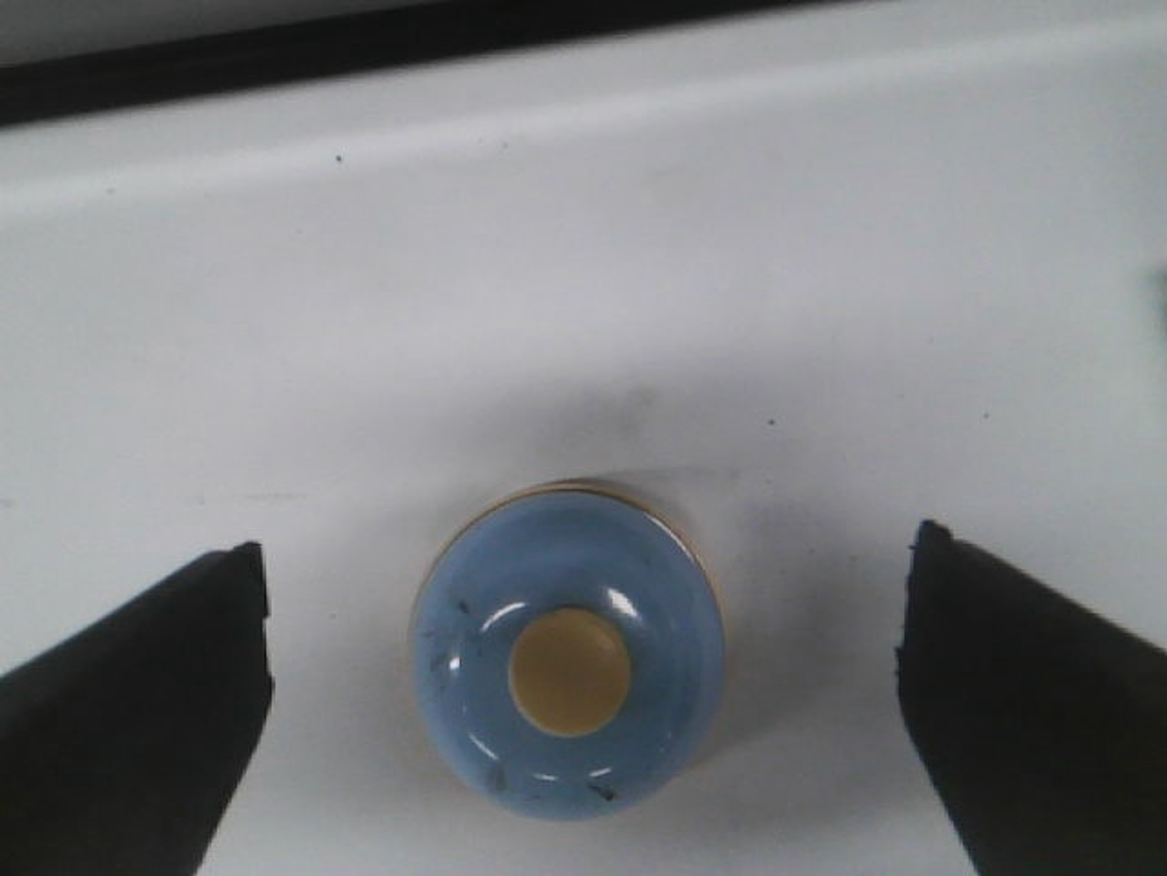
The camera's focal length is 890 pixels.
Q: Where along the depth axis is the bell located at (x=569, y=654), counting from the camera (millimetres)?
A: 152 millimetres
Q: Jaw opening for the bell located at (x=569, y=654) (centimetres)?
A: 5.7 centimetres
